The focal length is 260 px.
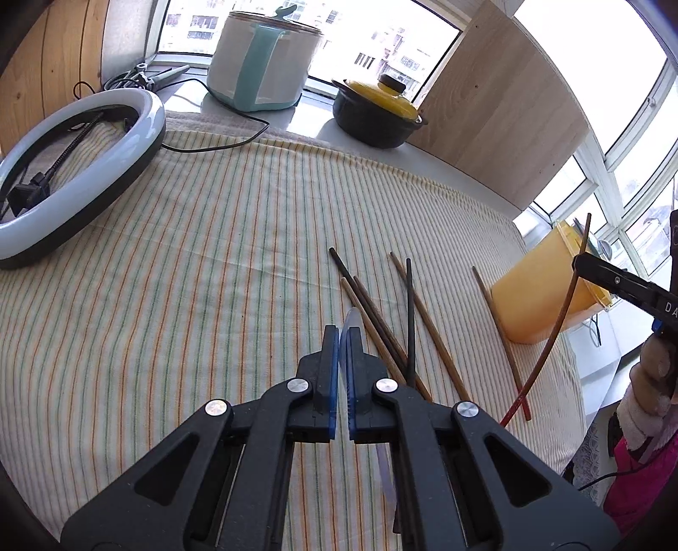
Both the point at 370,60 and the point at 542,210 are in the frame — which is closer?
the point at 370,60

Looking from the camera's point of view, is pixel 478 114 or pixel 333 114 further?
pixel 478 114

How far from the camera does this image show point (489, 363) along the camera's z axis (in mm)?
239

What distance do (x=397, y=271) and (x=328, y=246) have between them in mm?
73

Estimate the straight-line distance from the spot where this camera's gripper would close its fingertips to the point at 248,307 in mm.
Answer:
72

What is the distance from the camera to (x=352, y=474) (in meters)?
0.13

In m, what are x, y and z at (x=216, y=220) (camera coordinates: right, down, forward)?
(-0.100, -0.039, 0.193)

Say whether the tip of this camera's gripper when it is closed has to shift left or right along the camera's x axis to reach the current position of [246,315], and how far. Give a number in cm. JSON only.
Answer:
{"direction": "left", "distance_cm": 6.1}

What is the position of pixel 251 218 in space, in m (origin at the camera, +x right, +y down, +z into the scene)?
(-0.075, -0.042, 0.209)

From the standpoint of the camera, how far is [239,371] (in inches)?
5.56

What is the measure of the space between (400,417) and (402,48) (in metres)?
0.66

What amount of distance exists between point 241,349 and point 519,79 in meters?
0.72

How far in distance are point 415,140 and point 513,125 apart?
11.17 inches

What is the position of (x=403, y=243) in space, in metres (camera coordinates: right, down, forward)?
(0.070, -0.028, 0.283)

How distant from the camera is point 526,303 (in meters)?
0.25

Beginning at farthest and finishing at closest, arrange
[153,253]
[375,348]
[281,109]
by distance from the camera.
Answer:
[281,109]
[375,348]
[153,253]

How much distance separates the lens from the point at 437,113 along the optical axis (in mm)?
466

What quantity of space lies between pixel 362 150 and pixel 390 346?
31.6cm

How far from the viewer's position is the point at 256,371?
14.6 cm

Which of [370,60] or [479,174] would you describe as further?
[479,174]

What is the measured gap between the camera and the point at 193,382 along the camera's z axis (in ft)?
0.41

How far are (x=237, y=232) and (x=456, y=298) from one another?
0.772 ft

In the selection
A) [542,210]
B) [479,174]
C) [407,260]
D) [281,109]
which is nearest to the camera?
[407,260]

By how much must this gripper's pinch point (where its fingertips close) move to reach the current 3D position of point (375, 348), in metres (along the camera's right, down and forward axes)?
(0.028, 0.027, 0.062)

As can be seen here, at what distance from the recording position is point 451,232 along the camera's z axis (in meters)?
0.35

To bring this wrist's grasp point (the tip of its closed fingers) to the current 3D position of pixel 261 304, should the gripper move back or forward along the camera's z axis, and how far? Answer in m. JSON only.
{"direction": "forward", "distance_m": 0.042}

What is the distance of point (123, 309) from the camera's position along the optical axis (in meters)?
0.12
